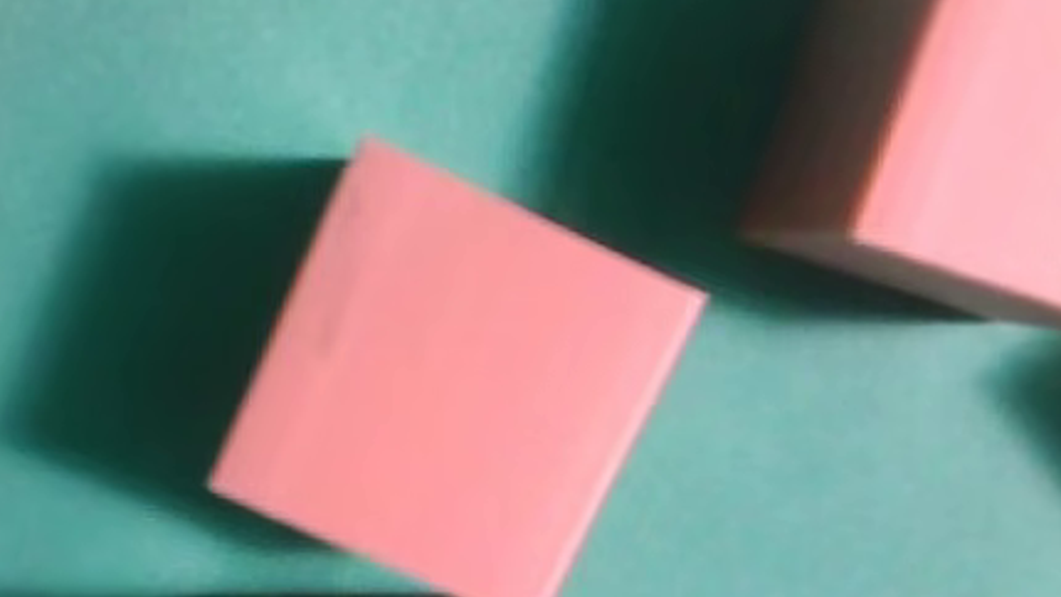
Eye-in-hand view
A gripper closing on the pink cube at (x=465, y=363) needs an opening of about 3cm.
